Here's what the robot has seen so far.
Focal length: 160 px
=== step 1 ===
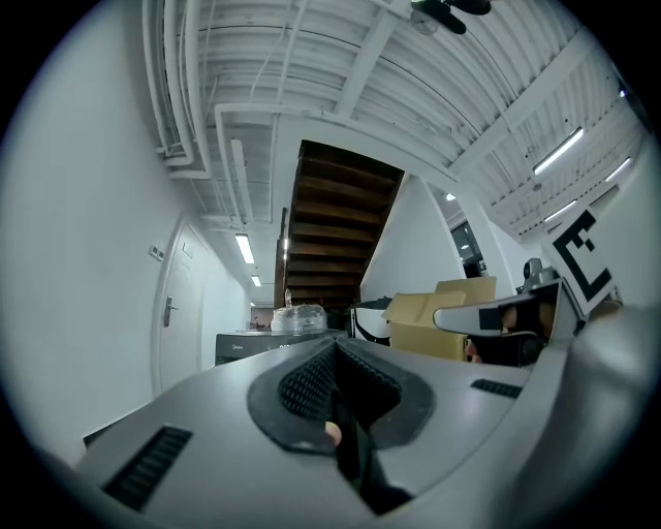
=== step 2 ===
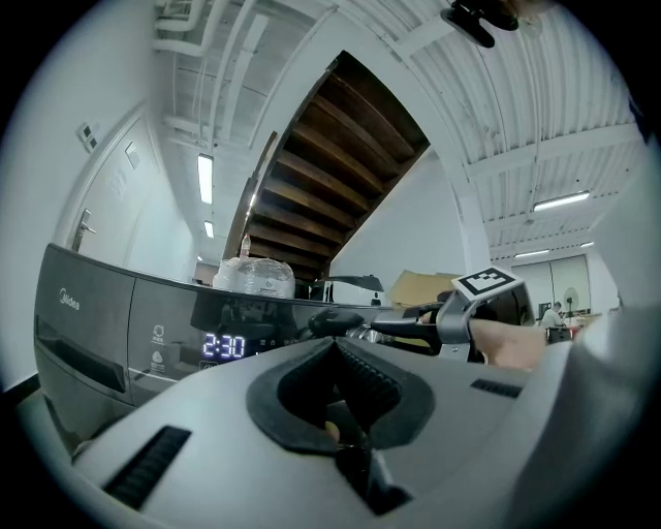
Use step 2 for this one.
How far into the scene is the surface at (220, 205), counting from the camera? 2.73 m.
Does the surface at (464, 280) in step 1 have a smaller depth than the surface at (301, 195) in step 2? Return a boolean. True
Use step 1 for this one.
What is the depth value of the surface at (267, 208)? 2.22 m.
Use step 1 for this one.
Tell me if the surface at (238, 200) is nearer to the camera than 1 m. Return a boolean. False
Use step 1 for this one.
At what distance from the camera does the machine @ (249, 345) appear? 0.55 m.
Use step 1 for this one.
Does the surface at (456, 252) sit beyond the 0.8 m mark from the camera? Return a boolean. True
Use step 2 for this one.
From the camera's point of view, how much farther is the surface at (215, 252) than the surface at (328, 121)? 2.60 m.
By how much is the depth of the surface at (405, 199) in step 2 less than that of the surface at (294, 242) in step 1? 0.42 m.
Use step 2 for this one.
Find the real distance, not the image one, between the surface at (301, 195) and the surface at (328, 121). 0.73 m.
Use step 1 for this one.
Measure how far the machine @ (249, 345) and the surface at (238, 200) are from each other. 1.92 m.
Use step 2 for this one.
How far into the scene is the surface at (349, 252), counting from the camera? 2.09 m.
